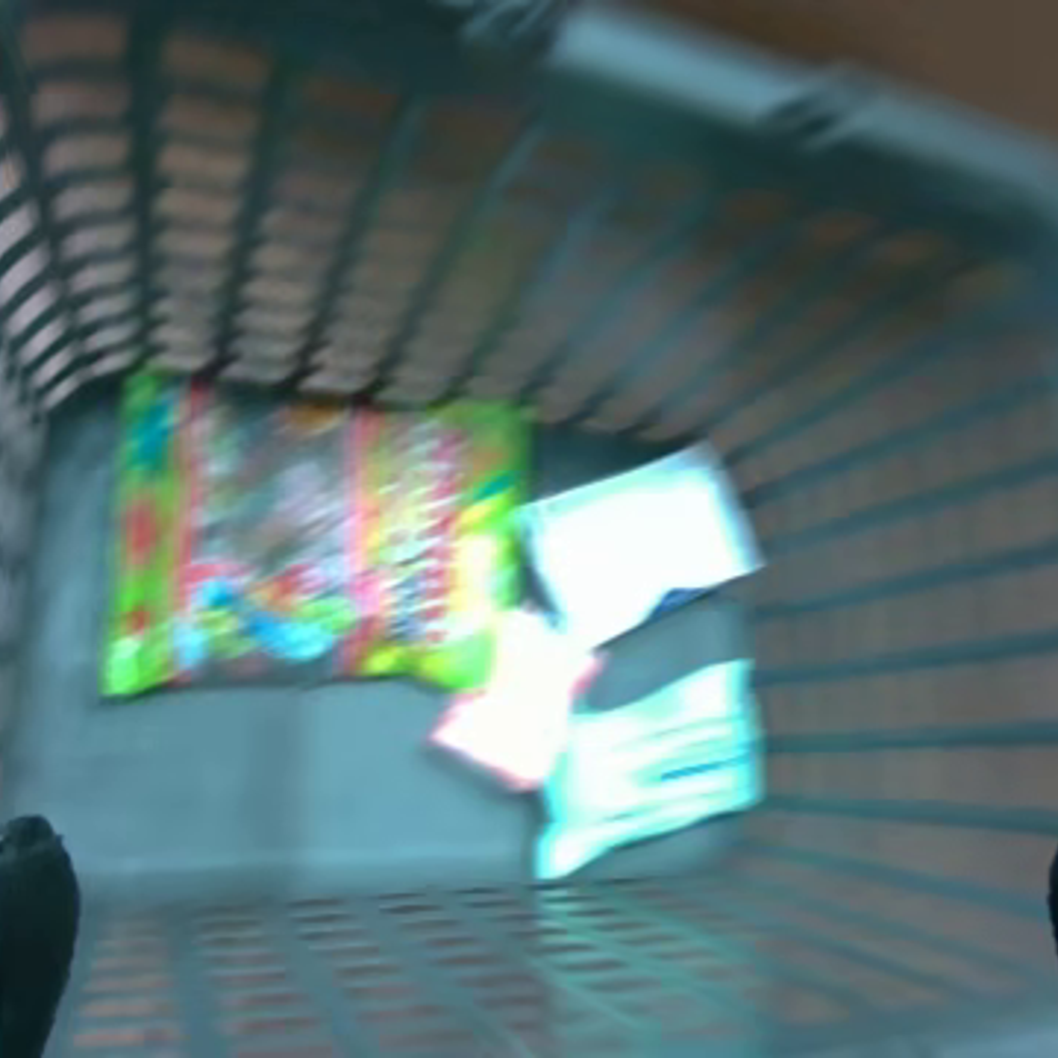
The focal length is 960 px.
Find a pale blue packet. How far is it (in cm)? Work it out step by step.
Location: (662, 762)
Edges: (620, 708), (667, 832)
Size in the image = √((667 - 620)² + (832 - 708)²) = 133 px
Actual size ≈ 6.3 cm
Depth = focal length × actual size / size in the image = 960 × 6.3 / 133 = 45.5 cm
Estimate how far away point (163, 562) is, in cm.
40.2
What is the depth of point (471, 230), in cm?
34.6
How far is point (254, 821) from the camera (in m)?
0.408
